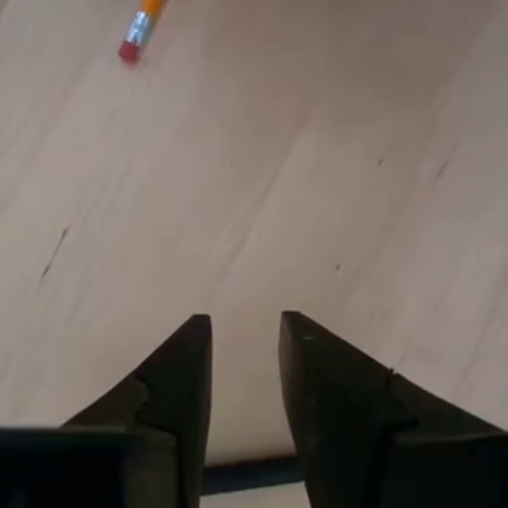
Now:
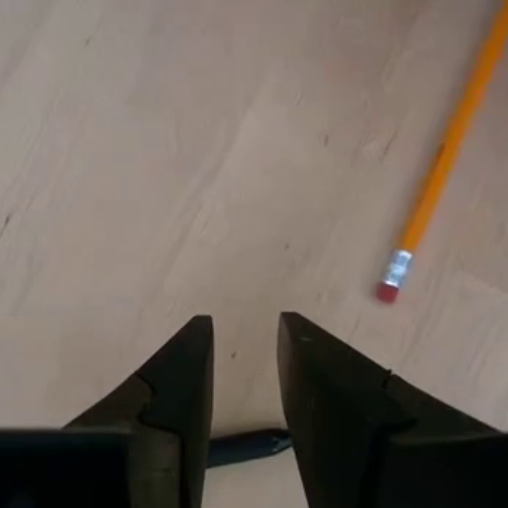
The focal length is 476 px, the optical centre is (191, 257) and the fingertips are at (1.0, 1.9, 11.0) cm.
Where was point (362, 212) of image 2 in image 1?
[418, 234]
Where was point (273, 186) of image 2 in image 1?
[326, 206]
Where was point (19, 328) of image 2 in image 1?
[72, 342]
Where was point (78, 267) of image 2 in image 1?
[130, 283]
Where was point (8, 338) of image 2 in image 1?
[60, 351]
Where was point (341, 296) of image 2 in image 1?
[395, 317]
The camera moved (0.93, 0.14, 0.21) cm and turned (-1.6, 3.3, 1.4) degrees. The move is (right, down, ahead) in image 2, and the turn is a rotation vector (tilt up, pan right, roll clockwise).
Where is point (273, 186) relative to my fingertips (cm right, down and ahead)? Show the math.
Match in image 1: (326, 206)
Lens distortion: small
Corrected for the turn = (326, 206) rotated by (1.6, -3.3, -1.4) degrees = (296, 190)
Disparity in x = 296 - 273 = 23 px
Pixels from centre = 296 - 191 = 105 px
Depth = (focal length * move right - pixels from centre * move ahead) / disparity = (476 * 0.93 - 105 * 0.21) / 23 = (442.68 - 22.05) / 23 = 420.63 / 23 = 18.3 cm
Right of the camera = (x - centre x) * depth / focal length = (273 - 191) * 18.3 / 476 = 3.2 cm
Down from the camera = (y - centre y) * depth / focal length = (186 - 257) * 18.3 / 476 = -2.7 cm
From the fingertips = (right, down, depth) - fingertips = (3.2, -2.7, 18.3) - (1.0, 1.9, 11.0) = (2.2, -4.6, 7.3) cm
Is that point where the fingertips would close? no
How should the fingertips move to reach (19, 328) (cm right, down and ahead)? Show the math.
Match in image 1: (72, 342)
Lens distortion: small
Corrected for the turn = (72, 342) rotated by (1.6, -3.3, -1.4) degrees = (45, 333)
Disparity in x = 45 - 19 = 26 px
Pixels from centre = 45 - 191 = -146 px
Depth = (focal length * move right - pixels from centre * move ahead) / disparity = (476 * 0.93 - (-146) * 0.21) / 26 = (442.68 - (-30.66)) / 26 = 473.34 / 26 = 18.2 cm
Right of the camera = (x - centre x) * depth / focal length = (19 - 191) * 18.2 / 476 = -6.6 cm
Down from the camera = (y - centre y) * depth / focal length = (328 - 257) * 18.2 / 476 = 2.7 cm
From the fingertips = (right, down, depth) - fingertips = (-6.6, 2.7, 18.2) - (1.0, 1.9, 11.0) = (-7.6, 0.8, 7.2) cm
Is that point where the fingertips would close? no
